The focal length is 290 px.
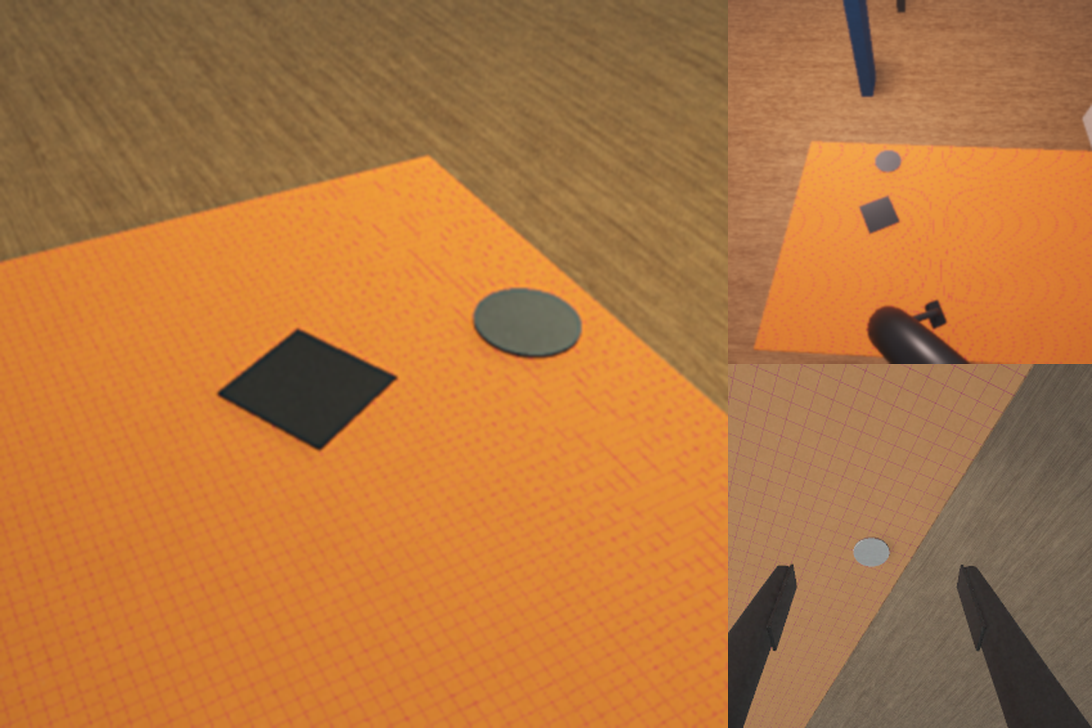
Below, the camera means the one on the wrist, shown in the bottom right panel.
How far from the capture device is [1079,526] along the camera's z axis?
144.2 centimetres

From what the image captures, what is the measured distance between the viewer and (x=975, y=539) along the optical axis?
1.433m

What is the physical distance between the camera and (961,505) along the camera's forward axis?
4.282 ft

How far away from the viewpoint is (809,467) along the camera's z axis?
0.516 feet

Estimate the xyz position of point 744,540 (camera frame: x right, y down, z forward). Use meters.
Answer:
(-0.110, -0.005, 0.185)

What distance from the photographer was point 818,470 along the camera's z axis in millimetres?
159

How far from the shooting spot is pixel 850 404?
0.137 meters

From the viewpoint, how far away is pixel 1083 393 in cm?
104.2

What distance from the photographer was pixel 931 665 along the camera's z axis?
205.0 centimetres

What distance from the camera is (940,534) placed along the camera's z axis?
4.575ft
